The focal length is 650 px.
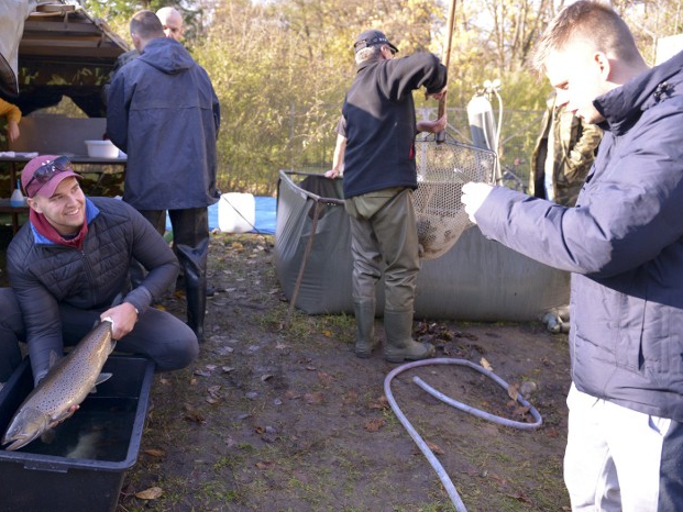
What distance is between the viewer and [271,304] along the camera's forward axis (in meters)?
5.91

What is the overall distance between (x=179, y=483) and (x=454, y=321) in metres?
3.13

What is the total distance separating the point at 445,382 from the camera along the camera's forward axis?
181 inches

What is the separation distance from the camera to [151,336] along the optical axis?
3.47m

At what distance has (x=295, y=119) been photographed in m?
12.7

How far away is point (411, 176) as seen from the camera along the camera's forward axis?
14.9 ft

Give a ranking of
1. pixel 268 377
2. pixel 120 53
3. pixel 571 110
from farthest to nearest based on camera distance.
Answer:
pixel 120 53
pixel 268 377
pixel 571 110

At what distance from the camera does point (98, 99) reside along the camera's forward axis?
8296mm

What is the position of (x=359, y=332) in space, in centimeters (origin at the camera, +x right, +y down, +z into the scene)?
(13, 58, 493)

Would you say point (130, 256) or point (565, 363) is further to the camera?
point (565, 363)

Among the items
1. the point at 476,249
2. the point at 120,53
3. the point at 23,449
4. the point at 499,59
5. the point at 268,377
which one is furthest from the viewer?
the point at 499,59

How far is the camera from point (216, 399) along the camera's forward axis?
411 centimetres

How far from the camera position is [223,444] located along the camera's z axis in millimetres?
3607

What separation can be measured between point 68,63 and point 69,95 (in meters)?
0.45

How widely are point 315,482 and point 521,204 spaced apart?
2068 millimetres

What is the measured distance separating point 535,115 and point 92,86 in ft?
30.2

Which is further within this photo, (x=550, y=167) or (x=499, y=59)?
(x=499, y=59)

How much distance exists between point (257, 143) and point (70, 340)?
912 cm

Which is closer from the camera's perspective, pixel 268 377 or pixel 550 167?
pixel 268 377

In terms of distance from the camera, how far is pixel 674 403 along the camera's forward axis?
1866mm

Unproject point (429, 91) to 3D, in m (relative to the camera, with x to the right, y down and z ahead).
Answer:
(0.58, -1.09, 4.25)

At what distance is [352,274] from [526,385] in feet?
5.23

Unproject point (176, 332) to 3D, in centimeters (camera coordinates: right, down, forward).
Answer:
(-90, 42, 351)
